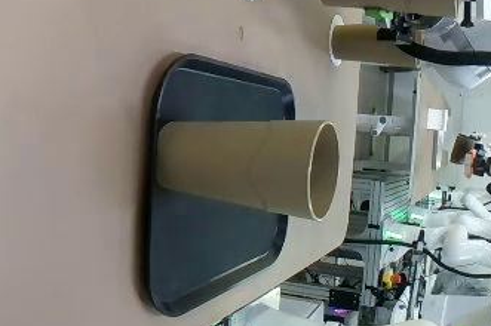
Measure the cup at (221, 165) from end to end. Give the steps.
True size ~ 16.7 cm
Opposite edges: (156, 162), (336, 171)
Size in pixels = sqrt((336 - 156)**2 + (171 - 162)**2) = 180 px
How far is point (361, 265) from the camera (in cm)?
268.4
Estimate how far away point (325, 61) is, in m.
0.949
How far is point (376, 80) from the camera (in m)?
3.588
